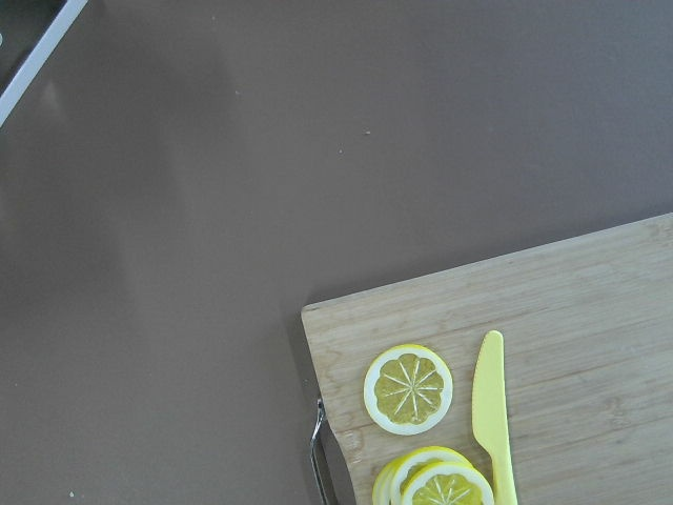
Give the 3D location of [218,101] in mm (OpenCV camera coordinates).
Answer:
(-80, -104, 331)

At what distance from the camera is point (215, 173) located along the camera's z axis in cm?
33.2

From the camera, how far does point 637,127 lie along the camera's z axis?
0.338 metres

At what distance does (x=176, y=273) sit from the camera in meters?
0.333

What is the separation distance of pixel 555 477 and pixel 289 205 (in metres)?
0.255

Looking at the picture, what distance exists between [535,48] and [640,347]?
214mm

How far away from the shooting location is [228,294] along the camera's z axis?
33.5 centimetres

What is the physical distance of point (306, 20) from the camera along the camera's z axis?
0.331 metres

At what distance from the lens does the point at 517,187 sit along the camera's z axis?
13.28 inches

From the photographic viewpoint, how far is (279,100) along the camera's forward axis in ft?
1.088

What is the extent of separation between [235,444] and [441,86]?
11.16 inches

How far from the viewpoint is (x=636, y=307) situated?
0.324 m

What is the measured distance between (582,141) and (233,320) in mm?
270

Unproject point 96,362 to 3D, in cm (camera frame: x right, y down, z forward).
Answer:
(-16.4, 7.3, 33.4)

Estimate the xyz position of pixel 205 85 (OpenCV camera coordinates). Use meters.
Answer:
(-0.089, -0.115, 0.330)

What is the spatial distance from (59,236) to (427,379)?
0.264 m

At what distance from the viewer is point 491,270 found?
0.322 meters

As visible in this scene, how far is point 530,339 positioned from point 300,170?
0.190 metres
